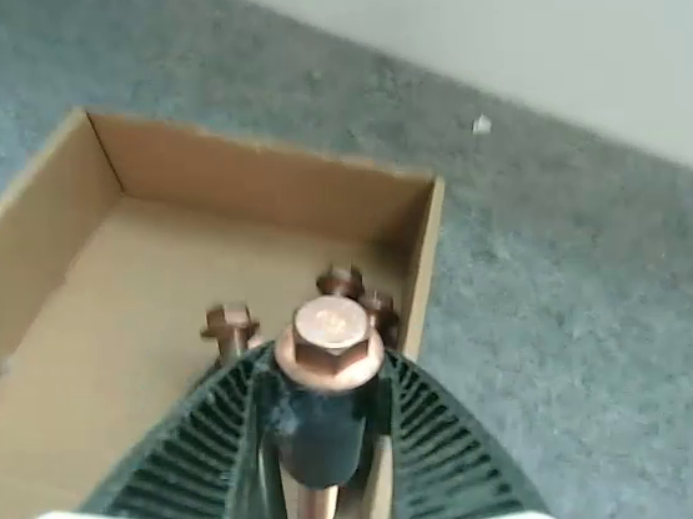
1. quick q: pixel (197, 164) farther from cam than pixel (74, 483)? Answer yes or no.
Yes
2. How much is the distance from pixel (674, 105) to pixel (677, 504)? Measure in cm.
19.7 centimeters
3. camera to pixel (674, 105) longer than camera to pixel (103, 387)? Answer yes or no.
Yes
4. Tell me if pixel (487, 92) is farther away than pixel (297, 263). Answer yes or no.
Yes
